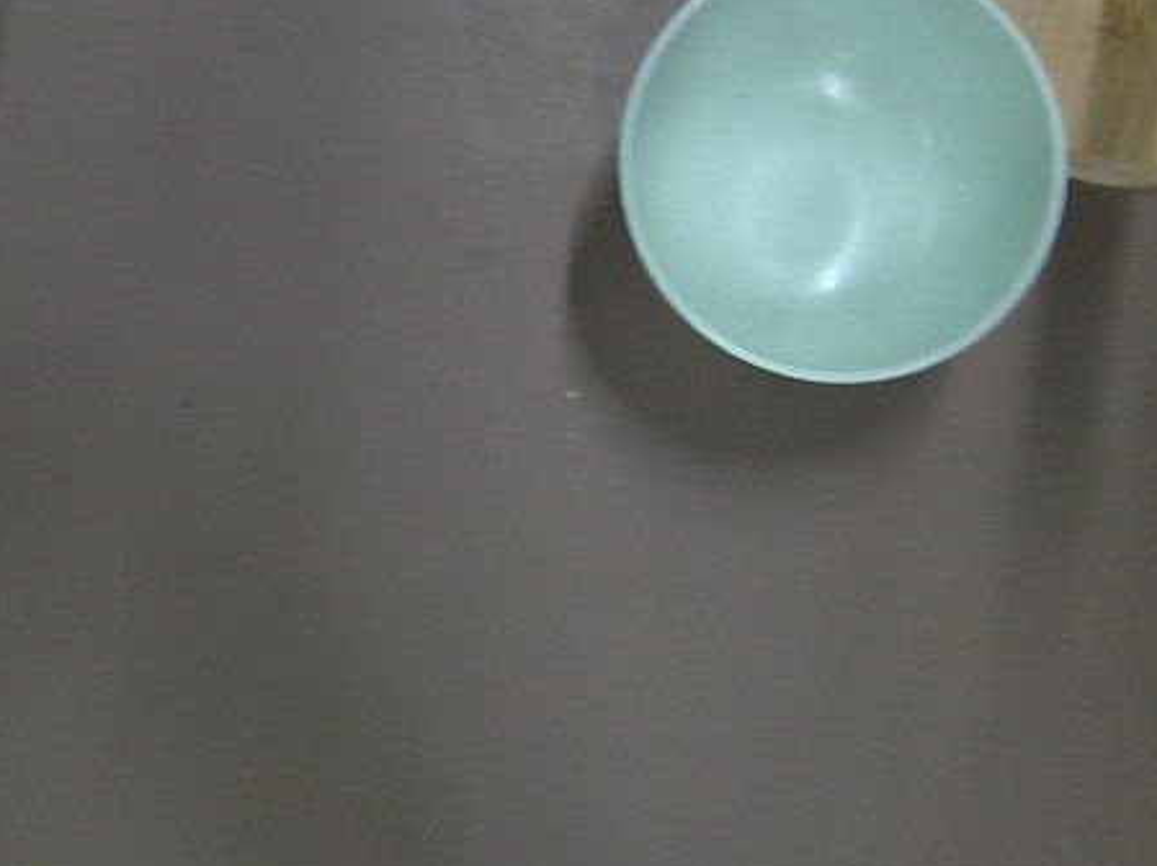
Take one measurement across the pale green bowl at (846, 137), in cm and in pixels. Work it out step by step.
Physical size ≈ 13.5 cm
Opposite edges: (619, 162), (1065, 162)
Size in the image = 1065 - 619 = 446 px
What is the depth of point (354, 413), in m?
0.409
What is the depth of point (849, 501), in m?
0.410
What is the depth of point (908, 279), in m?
0.395
